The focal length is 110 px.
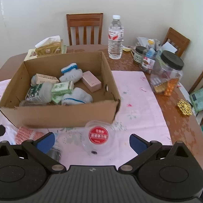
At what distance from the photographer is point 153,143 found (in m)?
0.09

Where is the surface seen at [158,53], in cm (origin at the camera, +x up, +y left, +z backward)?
(19.9, -23.8, -41.5)

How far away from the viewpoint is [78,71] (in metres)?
0.38

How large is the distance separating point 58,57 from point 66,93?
0.437 feet

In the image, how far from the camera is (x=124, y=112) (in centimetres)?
34.2

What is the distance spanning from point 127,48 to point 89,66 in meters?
0.34

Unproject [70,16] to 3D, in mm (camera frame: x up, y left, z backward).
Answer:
(895, 303, -947)

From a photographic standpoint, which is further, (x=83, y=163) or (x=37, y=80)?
(x=37, y=80)

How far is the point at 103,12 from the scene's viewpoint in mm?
968

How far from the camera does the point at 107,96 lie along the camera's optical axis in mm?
349

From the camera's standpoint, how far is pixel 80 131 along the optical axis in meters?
0.29

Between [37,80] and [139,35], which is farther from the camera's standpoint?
[139,35]

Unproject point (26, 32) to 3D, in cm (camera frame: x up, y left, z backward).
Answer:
(83.5, 85.5, -97.7)

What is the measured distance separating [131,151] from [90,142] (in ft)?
0.36

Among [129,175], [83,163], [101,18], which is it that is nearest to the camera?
[129,175]

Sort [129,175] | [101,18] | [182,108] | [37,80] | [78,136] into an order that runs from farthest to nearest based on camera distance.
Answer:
[101,18], [182,108], [37,80], [78,136], [129,175]

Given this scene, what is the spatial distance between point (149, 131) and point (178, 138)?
11.2 centimetres

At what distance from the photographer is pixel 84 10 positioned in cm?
93.5

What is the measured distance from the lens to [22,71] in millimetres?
323

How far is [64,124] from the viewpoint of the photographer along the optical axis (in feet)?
0.91

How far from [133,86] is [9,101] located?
412 mm

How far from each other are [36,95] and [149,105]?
0.35 m

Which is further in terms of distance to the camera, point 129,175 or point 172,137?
point 172,137
